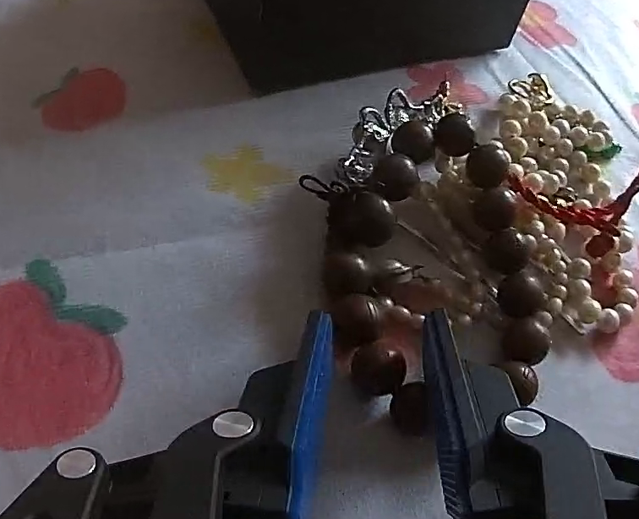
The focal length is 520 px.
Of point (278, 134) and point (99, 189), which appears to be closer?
point (99, 189)

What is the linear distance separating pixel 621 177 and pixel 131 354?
18.8cm

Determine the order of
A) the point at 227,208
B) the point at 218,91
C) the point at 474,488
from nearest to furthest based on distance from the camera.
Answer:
the point at 474,488 < the point at 227,208 < the point at 218,91

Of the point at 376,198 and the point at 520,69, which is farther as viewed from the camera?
the point at 520,69

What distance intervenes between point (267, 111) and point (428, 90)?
6.6 centimetres

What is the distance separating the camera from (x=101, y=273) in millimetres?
137

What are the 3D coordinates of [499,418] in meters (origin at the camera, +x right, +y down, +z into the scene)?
(0.029, 0.027, 0.079)

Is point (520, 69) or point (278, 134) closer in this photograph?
point (278, 134)

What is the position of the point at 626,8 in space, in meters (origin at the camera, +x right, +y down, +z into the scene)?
(0.208, -0.169, 0.280)

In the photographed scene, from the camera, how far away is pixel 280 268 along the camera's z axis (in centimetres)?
14.5

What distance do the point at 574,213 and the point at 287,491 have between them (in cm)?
11.7

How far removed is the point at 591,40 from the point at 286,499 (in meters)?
0.279

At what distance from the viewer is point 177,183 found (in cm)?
15.7

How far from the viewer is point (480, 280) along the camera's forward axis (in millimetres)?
144

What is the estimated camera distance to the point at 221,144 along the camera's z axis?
16.7 centimetres

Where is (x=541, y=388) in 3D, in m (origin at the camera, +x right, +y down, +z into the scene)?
(0.061, 0.038, 0.134)

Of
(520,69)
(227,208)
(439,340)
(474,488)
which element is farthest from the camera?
(520,69)

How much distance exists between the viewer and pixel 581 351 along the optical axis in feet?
0.463

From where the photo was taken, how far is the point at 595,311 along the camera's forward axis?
0.466 feet

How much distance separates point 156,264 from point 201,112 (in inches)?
2.42

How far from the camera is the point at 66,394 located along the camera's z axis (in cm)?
11.8

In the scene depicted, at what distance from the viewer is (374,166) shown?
0.145 meters
